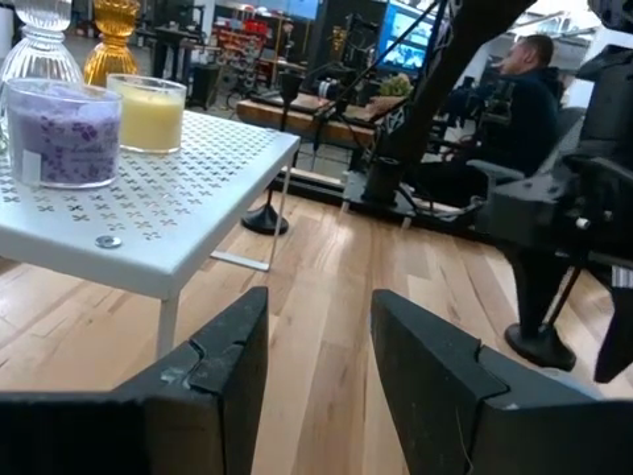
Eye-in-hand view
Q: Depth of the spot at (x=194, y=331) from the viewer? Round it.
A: Looks like 0.38m.
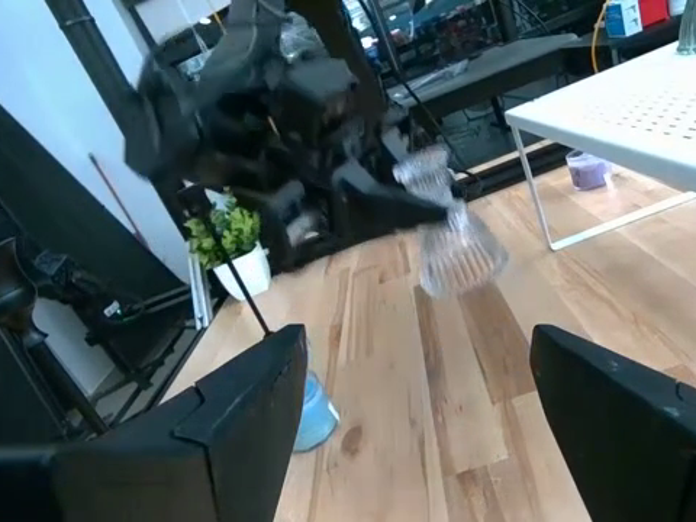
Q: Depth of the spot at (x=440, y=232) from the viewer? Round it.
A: Looks like 0.32m.
